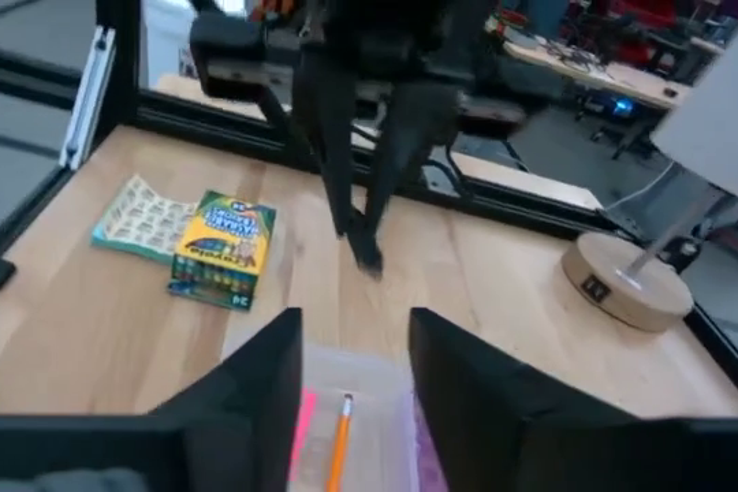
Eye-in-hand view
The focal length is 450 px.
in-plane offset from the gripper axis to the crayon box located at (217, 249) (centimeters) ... left 9.1, down 7.7
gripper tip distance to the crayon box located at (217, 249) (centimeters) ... 28.1
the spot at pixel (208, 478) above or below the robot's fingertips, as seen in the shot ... below
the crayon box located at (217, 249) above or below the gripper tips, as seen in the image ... above
